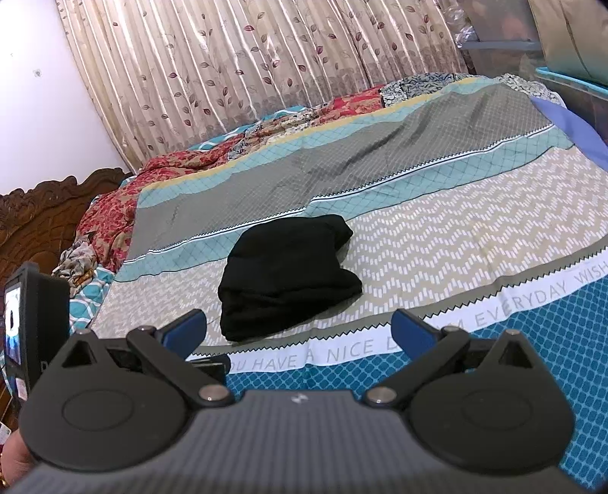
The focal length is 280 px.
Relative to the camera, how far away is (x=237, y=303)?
1.297 ft

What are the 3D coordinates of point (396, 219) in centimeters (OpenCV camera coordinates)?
(17.8, -4.5, 48.7)

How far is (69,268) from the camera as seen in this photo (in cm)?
78.8

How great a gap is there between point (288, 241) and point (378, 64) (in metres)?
1.134

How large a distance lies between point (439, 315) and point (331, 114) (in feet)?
2.518

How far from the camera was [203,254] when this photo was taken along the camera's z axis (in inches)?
28.08

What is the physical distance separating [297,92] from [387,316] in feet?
4.015

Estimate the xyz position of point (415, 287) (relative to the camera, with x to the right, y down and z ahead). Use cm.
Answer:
(15.6, 5.6, 34.7)

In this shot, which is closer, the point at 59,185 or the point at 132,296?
the point at 132,296

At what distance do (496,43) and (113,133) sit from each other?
1.988 m

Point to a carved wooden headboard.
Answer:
(34, 224)

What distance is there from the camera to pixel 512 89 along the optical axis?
1.597 feet

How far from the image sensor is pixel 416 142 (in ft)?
1.897

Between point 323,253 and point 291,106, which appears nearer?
point 323,253

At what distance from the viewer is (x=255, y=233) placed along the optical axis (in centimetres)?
49.3

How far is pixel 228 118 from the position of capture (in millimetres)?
1317

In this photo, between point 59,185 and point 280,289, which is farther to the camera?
point 59,185

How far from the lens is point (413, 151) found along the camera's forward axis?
0.571m
